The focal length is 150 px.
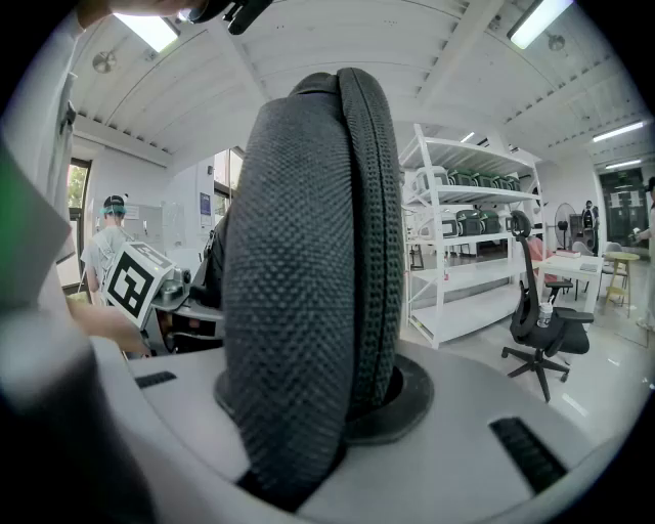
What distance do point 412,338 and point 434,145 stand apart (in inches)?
72.41

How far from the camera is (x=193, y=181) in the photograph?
2213mm

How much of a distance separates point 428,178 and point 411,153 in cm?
39.0

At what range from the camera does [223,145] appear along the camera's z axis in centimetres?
160.1

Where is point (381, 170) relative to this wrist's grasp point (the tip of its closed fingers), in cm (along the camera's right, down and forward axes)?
(2.9, -8.9, -4.9)

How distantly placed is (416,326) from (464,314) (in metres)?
0.560

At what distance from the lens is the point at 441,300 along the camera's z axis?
1.059 meters

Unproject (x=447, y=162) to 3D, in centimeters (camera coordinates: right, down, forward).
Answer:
(132.1, -104.7, 129.0)

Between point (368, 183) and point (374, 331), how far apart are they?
5.9 centimetres

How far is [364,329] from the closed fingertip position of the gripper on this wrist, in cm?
6.0

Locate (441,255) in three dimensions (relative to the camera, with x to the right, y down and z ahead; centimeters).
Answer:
(87.1, -1.3, 102.9)

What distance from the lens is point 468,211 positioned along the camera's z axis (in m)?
1.145

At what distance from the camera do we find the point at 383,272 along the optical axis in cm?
5.6

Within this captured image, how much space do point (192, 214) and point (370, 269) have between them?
3.382 m

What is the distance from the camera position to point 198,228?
2.351 metres

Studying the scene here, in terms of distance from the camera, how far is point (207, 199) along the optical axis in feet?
8.665

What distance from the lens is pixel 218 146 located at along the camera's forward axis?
1.604 metres

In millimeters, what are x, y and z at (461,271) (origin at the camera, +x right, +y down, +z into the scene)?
(1343, 149, 1273)

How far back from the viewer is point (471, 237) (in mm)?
990

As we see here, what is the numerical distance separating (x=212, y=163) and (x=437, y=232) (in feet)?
14.248
